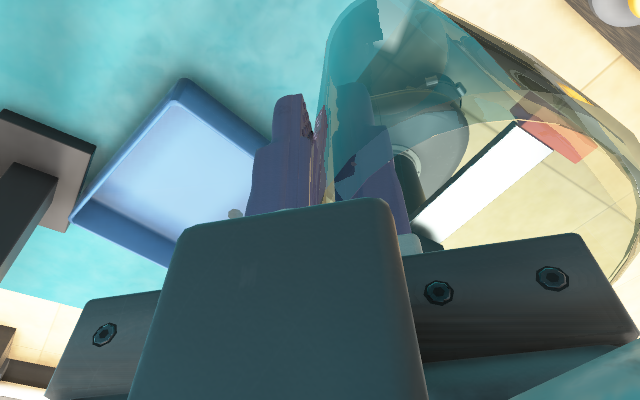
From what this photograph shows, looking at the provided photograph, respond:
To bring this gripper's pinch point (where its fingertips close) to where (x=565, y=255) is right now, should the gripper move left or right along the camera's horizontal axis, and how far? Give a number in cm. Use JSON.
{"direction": "right", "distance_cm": 3.8}

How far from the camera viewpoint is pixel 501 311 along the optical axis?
2.50 inches

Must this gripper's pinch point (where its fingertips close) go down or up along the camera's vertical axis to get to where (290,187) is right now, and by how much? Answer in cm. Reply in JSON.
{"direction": "down", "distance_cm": 2.6}

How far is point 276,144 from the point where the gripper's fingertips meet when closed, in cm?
3.7

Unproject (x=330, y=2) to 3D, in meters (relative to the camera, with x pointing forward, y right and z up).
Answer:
(0.400, 0.010, 0.192)

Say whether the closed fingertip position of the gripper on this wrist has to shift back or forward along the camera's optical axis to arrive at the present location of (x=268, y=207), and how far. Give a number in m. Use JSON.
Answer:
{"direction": "back", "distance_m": 0.050}

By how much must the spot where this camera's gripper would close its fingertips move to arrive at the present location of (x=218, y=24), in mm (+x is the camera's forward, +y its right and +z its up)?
(255, -104, 145)

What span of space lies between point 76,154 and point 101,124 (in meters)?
0.05

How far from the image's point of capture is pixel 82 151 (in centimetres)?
48.4

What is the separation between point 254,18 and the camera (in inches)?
16.05

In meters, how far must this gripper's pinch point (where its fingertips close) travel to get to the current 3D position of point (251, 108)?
0.34

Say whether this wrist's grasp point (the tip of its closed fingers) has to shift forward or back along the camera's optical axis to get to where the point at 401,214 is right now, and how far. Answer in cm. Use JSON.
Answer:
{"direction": "back", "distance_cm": 6.1}

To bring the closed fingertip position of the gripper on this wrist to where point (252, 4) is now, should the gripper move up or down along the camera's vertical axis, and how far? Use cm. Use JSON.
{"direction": "up", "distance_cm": 16.0}

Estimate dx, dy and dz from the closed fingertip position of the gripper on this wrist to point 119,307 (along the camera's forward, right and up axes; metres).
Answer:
(-0.075, -0.042, -0.051)

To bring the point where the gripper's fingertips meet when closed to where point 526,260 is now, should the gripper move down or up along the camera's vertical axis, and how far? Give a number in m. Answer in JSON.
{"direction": "down", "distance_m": 0.040}

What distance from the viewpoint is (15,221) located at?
0.44 m

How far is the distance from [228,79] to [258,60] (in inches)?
1.60

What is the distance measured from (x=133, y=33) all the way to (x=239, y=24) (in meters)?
0.11

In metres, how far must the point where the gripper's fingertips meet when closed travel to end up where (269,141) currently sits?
0.35

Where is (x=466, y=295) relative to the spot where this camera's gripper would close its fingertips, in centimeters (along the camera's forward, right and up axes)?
(-8.9, 2.1, -4.5)
